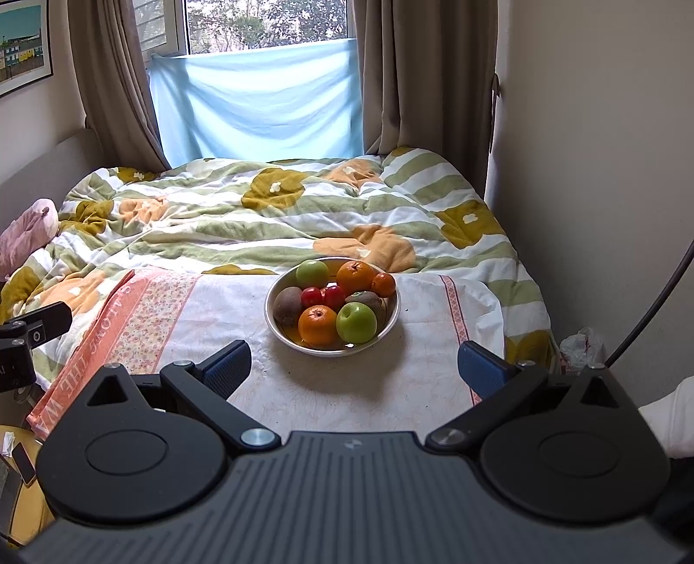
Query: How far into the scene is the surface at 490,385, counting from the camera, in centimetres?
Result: roughly 10.1 centimetres
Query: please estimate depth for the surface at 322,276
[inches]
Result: roughly 19.7 inches
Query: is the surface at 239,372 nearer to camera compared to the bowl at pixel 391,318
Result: yes
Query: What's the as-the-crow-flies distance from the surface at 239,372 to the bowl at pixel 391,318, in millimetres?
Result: roughly 344 millimetres
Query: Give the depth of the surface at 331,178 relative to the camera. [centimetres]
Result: roughly 123.2 centimetres
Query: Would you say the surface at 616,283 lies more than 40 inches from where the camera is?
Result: no
